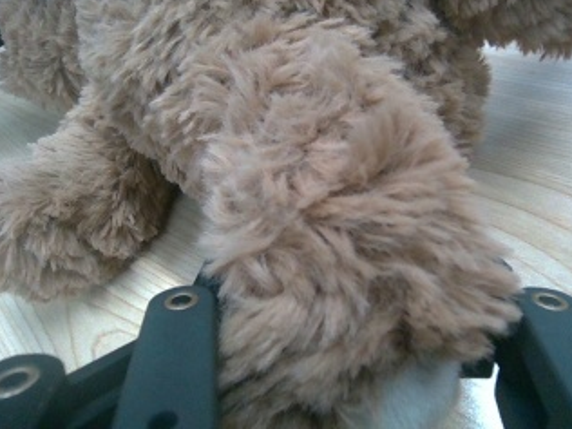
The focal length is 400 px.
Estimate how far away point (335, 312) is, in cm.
6.4
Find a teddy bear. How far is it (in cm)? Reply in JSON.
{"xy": [283, 107], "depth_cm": 7.9}
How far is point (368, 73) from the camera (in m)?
0.080
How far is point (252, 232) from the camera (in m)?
0.071
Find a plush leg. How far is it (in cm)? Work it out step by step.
Pixel: (58, 216)
Edges: (8, 163), (114, 272)
Span in the image = sqrt((114 - 8)^2 + (272 - 163)^2) = 152 px
Real span ≈ 5.6 cm
Distance from the camera = focal length * real span / span in the image = 400 * 5.6 / 152 = 14.7 cm
